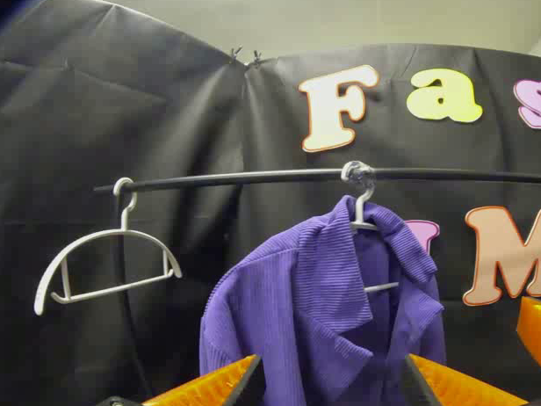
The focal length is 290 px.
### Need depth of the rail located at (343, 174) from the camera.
roughly 34.0 cm

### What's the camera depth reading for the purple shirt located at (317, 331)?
roughly 22.3 cm

